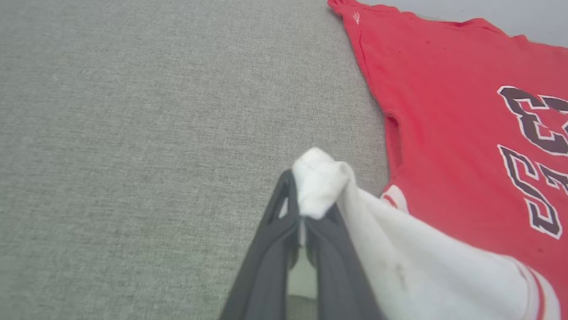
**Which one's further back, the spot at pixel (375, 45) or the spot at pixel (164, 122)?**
spot at pixel (375, 45)

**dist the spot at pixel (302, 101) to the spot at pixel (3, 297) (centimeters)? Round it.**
19

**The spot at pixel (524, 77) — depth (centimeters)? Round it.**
29

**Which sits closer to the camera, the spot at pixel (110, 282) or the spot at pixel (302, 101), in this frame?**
spot at pixel (110, 282)

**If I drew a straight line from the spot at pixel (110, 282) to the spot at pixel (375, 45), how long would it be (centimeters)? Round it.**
27

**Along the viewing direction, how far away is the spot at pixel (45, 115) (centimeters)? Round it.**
19

